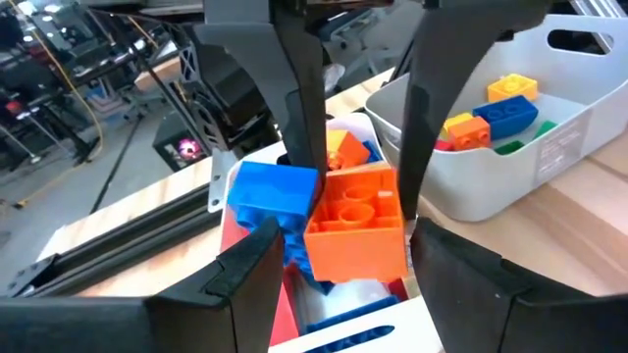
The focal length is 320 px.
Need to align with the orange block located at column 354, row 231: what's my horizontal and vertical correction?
0.002 m right and 0.006 m up in the gripper frame.
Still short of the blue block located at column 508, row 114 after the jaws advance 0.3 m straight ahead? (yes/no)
No
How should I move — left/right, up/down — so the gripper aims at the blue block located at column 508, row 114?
Adjust 0.167 m right and 0.013 m up.
